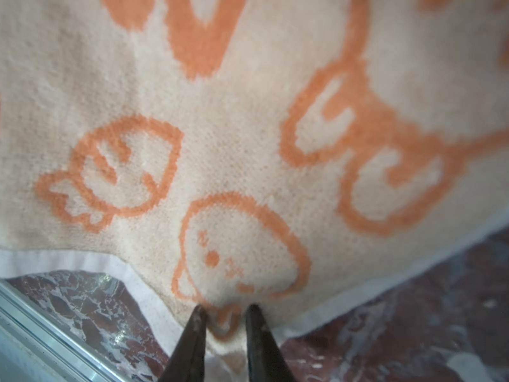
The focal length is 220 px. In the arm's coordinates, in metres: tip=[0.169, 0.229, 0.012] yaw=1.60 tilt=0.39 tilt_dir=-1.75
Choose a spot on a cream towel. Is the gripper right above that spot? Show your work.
Cream towel: pixel (236, 153)
Spot straight below the gripper: (221, 315)
Gap right in the picture ~ 0.005 m
Gap up in the picture ~ 0.068 m
Picture right, in the arm's axes = (cos(yaw), sin(yaw)) = (cos(1.60), sin(1.60)) = (-0.029, 1.000)
Picture up, in the arm's axes = (-sin(yaw), cos(yaw)) = (-1.000, -0.029)
Move = gap right * picture right + gap up * picture up = 0.005 * (-0.029, 1.000) + 0.068 * (-1.000, -0.029) = (-0.068, 0.003) m
Target = tip + move = (0.169, 0.229) + (-0.068, 0.003) = (0.101, 0.232) m
Length of the move = sqrt((-0.068)**2 + 0.003**2) = 0.068 m
Lined up (within 0.02 m)? 0.068 >= 0.02, so no
